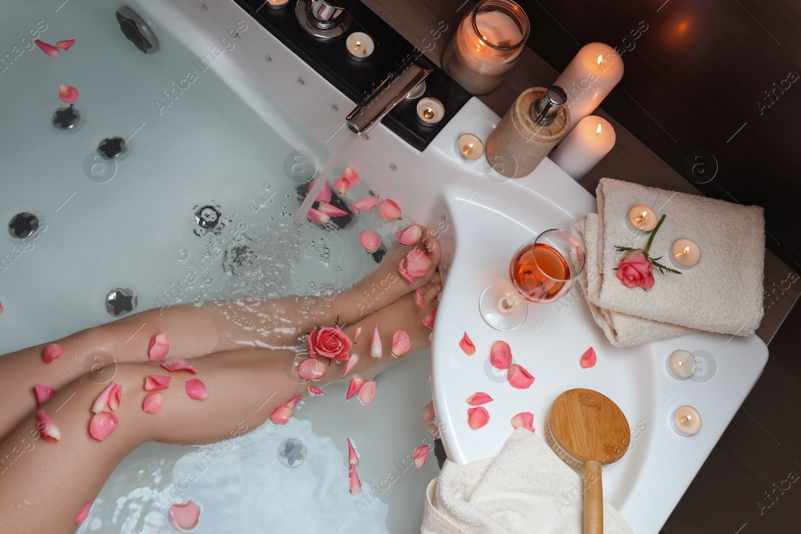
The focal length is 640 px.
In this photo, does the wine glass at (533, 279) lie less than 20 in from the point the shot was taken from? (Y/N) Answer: N
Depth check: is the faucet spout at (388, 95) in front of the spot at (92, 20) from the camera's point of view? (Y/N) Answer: Y
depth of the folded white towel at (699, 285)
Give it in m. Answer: 0.839 m
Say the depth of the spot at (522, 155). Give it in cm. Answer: 84.4 cm
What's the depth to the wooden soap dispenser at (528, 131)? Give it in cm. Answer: 81.3 cm
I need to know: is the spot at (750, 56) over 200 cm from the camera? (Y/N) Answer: N
